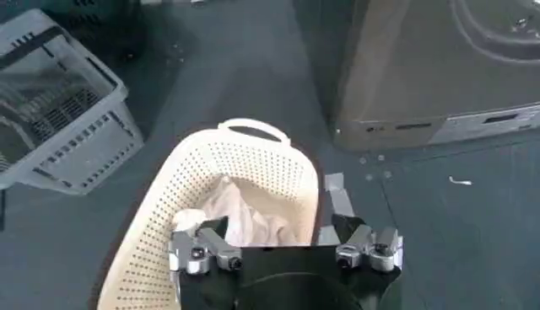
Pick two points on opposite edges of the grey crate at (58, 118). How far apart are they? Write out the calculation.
Actual size ≈ 35.0 cm
Edges: (72, 36), (72, 194)
Apparent size = 194 - 36 = 158 px
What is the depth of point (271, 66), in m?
0.842
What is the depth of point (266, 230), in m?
0.561
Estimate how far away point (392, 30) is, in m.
0.386
